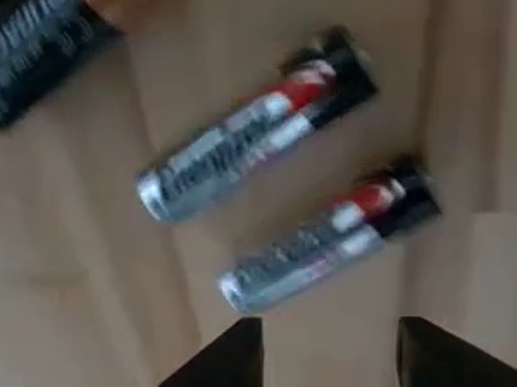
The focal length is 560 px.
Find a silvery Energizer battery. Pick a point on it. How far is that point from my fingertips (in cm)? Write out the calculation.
Where the fingertips would meet: at (326, 343), depth: about 11.0 cm
Silvery Energizer battery: at (326, 86), depth: about 10.1 cm
Forward = object depth - fingertip depth = 10.1 - 11.0 = -0.9 cm
Right of the fingertips: about -0.1 cm
Down from the fingertips: about -4.8 cm
Total distance = sqrt(forward^2 + right^2 + down^2) = sqrt((-0.9)^2 + (-0.1)^2 + (-4.8)^2) = 4.9 cm
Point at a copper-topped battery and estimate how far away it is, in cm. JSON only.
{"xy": [88, 2], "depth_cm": 9.4}
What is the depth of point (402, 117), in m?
0.113
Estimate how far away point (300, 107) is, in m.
0.104
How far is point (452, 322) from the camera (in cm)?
14.3
